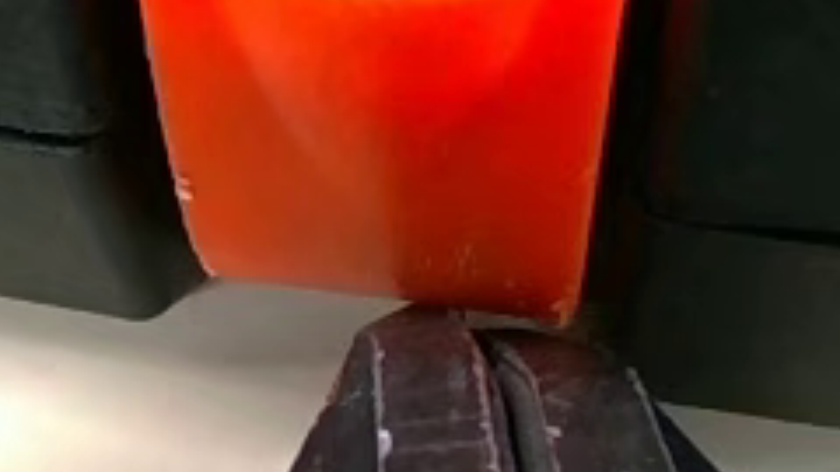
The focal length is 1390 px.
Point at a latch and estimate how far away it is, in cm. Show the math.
Position in the image: (383, 68)
Edge pixels: (146, 40), (613, 82)
Size in the image = sqrt((613 - 146)^2 + (82 - 40)^2) = 469 px
Real size ≈ 2.4 cm
Distance = focal length * real size / size in the image = 1390 * 2.4 / 469 = 7.1 cm
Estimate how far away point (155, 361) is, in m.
0.11
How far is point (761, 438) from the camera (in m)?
0.10
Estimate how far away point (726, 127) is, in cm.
7.2
